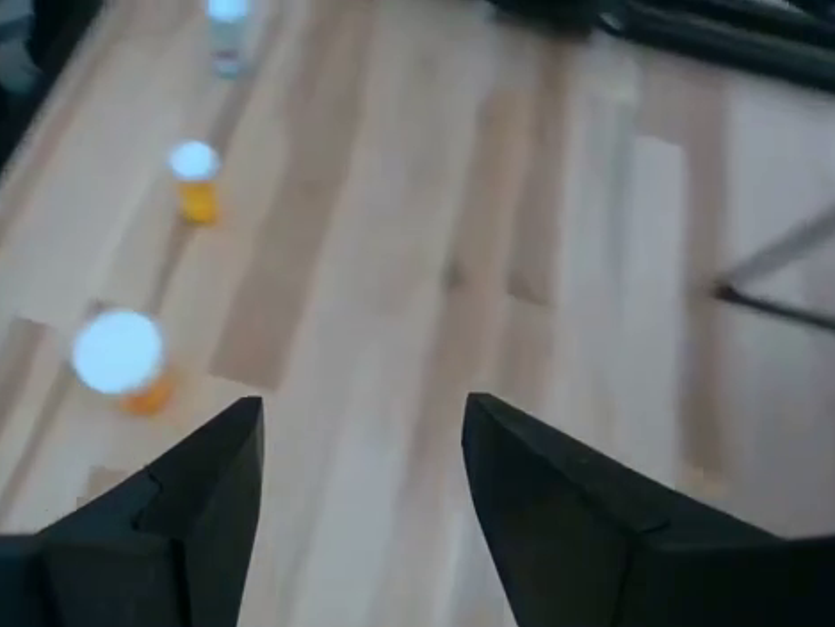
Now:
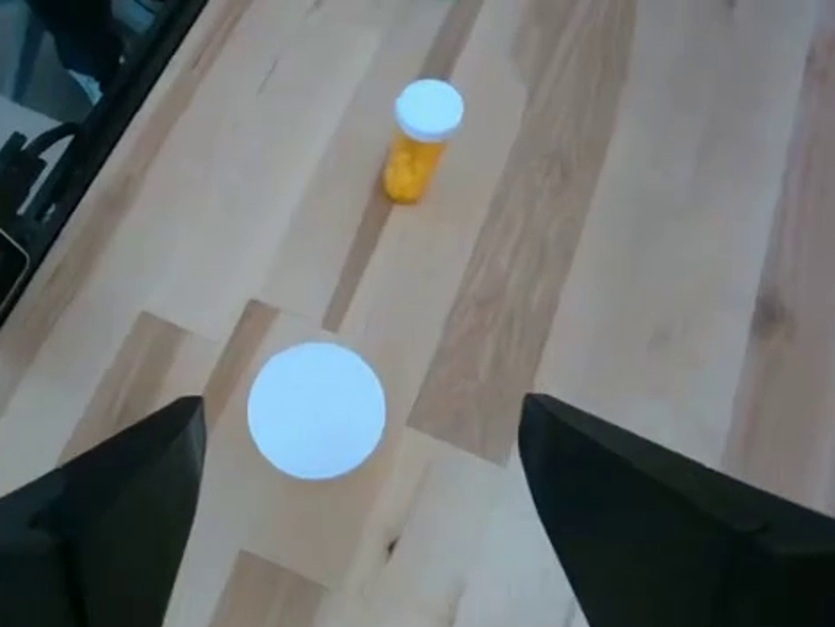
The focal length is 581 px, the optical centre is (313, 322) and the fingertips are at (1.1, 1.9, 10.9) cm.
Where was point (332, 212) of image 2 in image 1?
[150, 235]
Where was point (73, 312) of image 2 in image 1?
out of view
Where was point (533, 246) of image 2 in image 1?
[292, 246]
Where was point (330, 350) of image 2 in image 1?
[129, 318]
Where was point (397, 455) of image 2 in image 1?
[203, 392]
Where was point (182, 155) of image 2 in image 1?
[40, 204]
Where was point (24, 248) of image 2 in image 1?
out of view
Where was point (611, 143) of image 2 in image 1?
[349, 175]
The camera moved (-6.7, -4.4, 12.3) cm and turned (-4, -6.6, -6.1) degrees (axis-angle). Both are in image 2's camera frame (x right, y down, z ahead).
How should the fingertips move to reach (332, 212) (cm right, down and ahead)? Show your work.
In image 1: (150, 235)
Lens distortion: small
Without the rotation = (150, 235) rotated by (4, 6.6, 6.1) degrees = (231, 182)
Disparity in x = 231 - 332 = -101 px
Pixels from centre = 231 - 313 = -82 px
Depth = (focal length * move right - pixels from centre * move ahead) / disparity = (581 * (-6.7) - (-82) * 12.3) / (-101) = (-3892.7 - (-1008.6)) / (-101) = -2884.1 / (-101) = 28.6 cm
Right of the camera = (x - centre x) * depth / focal length = (332 - 313) * 28.6 / 581 = 0.9 cm
Down from the camera = (y - centre y) * depth / focal length = (212 - 322) * 28.6 / 581 = -5.4 cm
Offset = (right, down, depth) - fingertips = (0.9, -5.4, 28.6) - (1.1, 1.9, 10.9) = (-0.2, -7.3, 17.7) cm
Would the fingertips close on that exact spot? no
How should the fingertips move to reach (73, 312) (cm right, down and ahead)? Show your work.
In image 1: out of view, so can't triangulate
Depth ≈ 26.6 cm
Right of the camera = (x - centre x) * depth / focal length = (73 - 313) * 26.6 / 581 = -11.0 cm
Down from the camera = (y - centre y) * depth / focal length = (312 - 322) * 26.6 / 581 = -0.5 cm
Offset = (right, down, depth) - fingertips = (-11.0, -0.5, 26.6) - (1.1, 1.9, 10.9) = (-12.1, -2.4, 15.7) cm
Would the fingertips close on that exact spot? no
